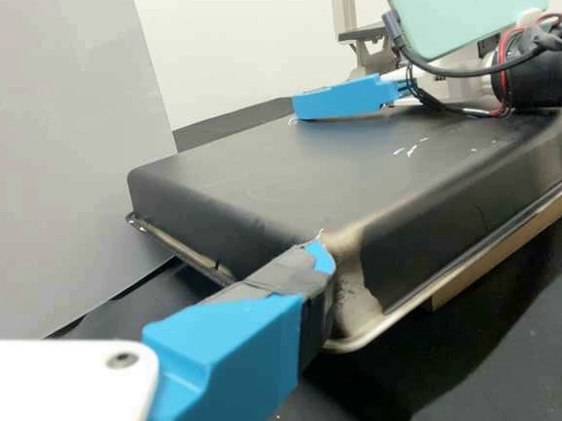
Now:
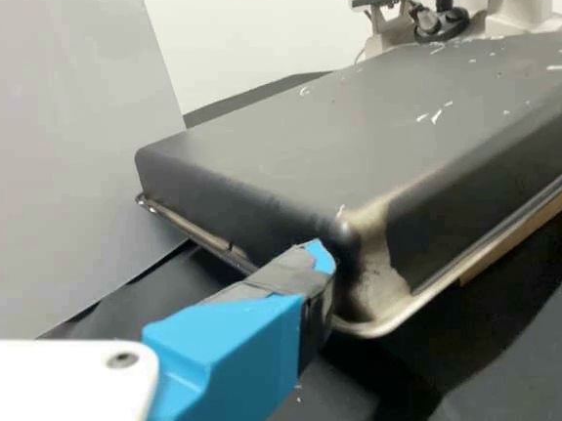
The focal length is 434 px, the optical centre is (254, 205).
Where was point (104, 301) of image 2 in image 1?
[87, 316]
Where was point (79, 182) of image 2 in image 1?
[70, 198]
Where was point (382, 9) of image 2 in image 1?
[367, 43]
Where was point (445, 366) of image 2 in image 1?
[416, 387]
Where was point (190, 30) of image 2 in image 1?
[180, 51]
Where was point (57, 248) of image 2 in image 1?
[44, 263]
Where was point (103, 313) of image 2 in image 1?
[86, 328]
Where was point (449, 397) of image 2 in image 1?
[418, 416]
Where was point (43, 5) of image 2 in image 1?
[45, 28]
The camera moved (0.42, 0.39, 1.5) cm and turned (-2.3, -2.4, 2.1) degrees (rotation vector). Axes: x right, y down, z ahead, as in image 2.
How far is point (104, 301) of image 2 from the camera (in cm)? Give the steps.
In image 1: (87, 316)
Lens distortion: small
Corrected for the turn = (87, 316) rotated by (2.3, 2.4, -2.1) degrees = (113, 302)
Shift in x = 113 - 104 = 9 px, too small to triangulate
Estimated depth ≈ 38.4 cm
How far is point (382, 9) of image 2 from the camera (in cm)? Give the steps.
In image 1: (367, 43)
Lens distortion: small
Corrected for the turn = (367, 43) rotated by (2.3, 2.4, -2.1) degrees = (382, 16)
Shift in y = 16 - 9 = 7 px, too small to triangulate
Estimated depth ≈ 63.1 cm
